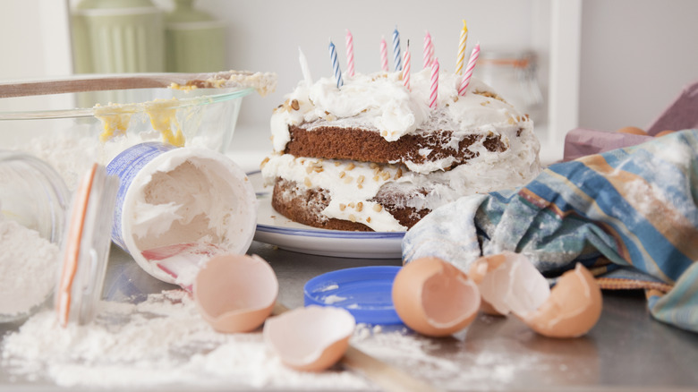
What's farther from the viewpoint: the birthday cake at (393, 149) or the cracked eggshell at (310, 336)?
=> It would be the birthday cake.
